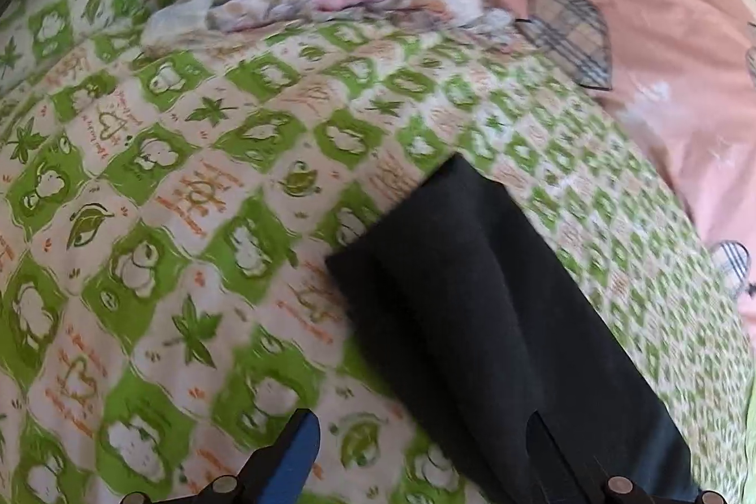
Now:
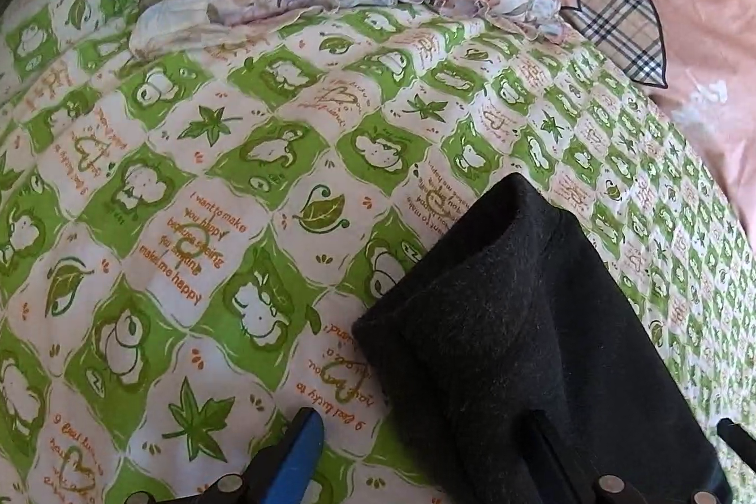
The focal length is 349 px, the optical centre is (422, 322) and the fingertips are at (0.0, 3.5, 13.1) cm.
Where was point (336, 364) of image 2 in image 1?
[309, 292]
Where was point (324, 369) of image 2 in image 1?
[300, 293]
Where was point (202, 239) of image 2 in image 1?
[209, 191]
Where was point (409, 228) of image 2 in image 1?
[368, 196]
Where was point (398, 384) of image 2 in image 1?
[362, 309]
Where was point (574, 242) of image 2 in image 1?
[504, 204]
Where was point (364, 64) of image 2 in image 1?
[335, 69]
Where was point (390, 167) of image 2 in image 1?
[354, 150]
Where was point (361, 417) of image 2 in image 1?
[331, 335]
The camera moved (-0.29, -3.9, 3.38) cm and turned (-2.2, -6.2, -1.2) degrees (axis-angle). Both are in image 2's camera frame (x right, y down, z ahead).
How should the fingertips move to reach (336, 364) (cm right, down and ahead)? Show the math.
Match in image 1: (309, 292)
Lens distortion: small
With the camera's turn undone = (309, 292) rotated by (2.2, 6.2, 1.2) degrees = (350, 278)
Disparity in y = 278 - 364 = -86 px
Pixels from centre = 278 - 322 = -44 px
Depth = (focal length × move down - pixels from centre × move ahead) / disparity = (349 × (-3.9) - (-44) × 3.38) / (-86) = (-1361.1 - (-148.72)) / (-86) = -1212.38 / (-86) = 14.1 cm
Right of the camera ≈ -3.6 cm
Down from the camera ≈ 1.8 cm
Offset = (right, down, depth) - fingertips = (-3.6, 1.8, 14.1) - (0.0, 3.5, 13.1) = (-3.6, -1.7, 1.0) cm
Between the fingers? no
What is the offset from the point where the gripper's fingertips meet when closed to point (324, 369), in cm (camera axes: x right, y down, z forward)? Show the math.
Match in image 1: (300, 293)
Lens distortion: small
With the camera's turn undone = (300, 293) rotated by (2.2, 6.2, 1.2) degrees = (341, 278)
Disparity in y = 278 - 369 = -91 px
Pixels from centre = 278 - 322 = -44 px
Depth = (focal length × move down - pixels from centre × move ahead) / disparity = (349 × (-3.9) - (-44) × 3.38) / (-91) = (-1361.1 - (-148.72)) / (-91) = -1212.38 / (-91) = 13.3 cm
Right of the camera ≈ -3.9 cm
Down from the camera ≈ 1.9 cm
Offset = (right, down, depth) - fingertips = (-3.9, 1.9, 13.3) - (0.0, 3.5, 13.1) = (-3.9, -1.6, 0.2) cm
Between the fingers? maybe
